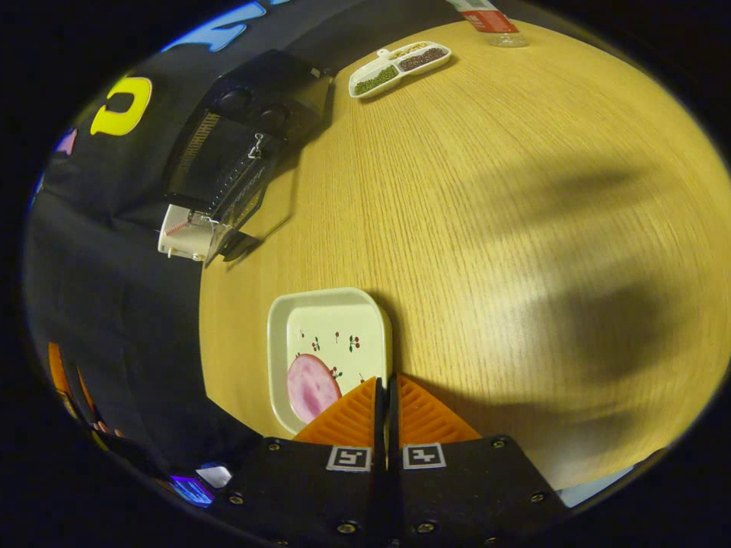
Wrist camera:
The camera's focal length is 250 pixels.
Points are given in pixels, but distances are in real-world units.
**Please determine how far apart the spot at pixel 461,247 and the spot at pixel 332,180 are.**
about 158 millimetres

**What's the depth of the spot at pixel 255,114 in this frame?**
about 215 millimetres

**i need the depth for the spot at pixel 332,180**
about 225 millimetres

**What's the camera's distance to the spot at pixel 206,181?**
about 353 millimetres

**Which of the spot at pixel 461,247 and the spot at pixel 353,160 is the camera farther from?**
the spot at pixel 353,160

